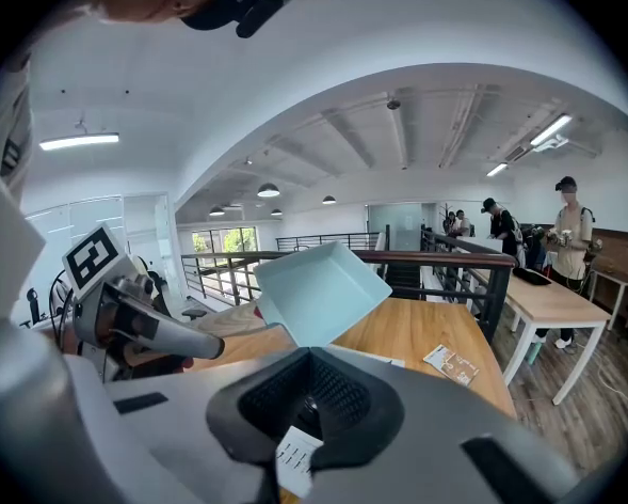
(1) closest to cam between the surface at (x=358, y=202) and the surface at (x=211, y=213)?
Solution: The surface at (x=211, y=213).
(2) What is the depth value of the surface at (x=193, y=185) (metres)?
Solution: 2.11 metres.
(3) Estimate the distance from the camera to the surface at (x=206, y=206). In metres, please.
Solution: 4.97 metres.
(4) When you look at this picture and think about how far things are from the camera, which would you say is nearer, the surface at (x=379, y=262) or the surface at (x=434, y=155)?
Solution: The surface at (x=379, y=262).
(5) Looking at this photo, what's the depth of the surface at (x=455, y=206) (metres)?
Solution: 4.58 metres.
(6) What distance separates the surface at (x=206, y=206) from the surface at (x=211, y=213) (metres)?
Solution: 0.77 metres.
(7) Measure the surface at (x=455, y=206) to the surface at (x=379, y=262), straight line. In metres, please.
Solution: 6.16 metres.
